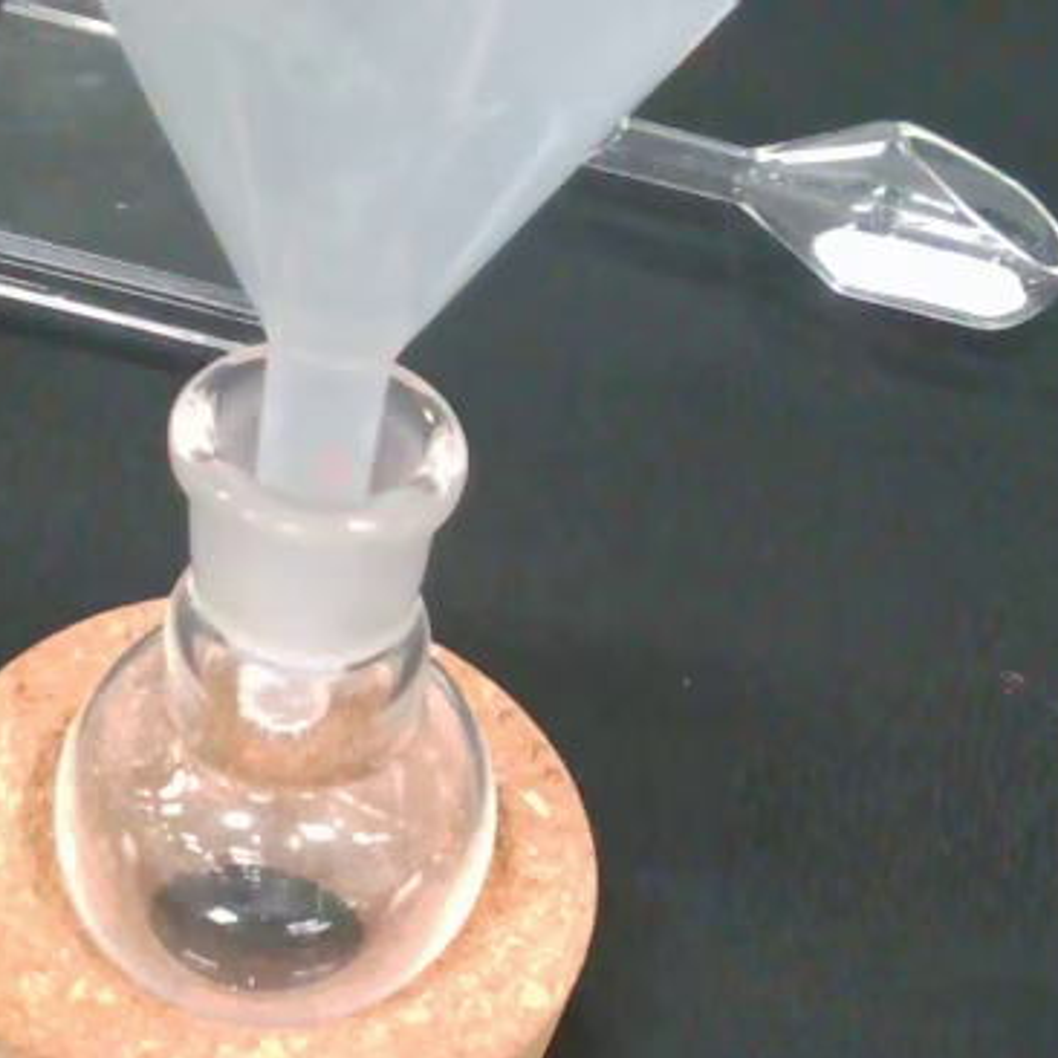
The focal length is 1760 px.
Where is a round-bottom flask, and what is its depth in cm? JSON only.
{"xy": [270, 779], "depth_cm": 18.3}
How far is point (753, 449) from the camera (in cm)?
32.6
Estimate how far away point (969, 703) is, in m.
0.294
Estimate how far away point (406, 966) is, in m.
0.195
